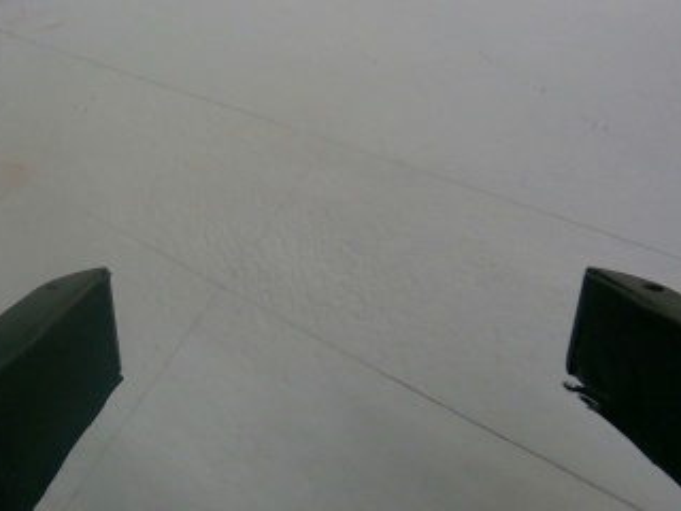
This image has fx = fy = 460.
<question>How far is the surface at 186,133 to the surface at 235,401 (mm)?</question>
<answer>150 millimetres.</answer>
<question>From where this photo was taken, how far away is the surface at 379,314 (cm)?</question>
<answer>18.8 centimetres.</answer>
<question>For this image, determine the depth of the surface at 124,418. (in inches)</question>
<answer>6.9 inches.</answer>
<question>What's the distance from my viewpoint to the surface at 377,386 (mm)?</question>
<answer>174 millimetres.</answer>
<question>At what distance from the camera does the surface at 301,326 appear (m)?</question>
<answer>0.188 metres.</answer>
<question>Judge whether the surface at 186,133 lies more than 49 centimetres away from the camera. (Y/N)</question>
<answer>N.</answer>
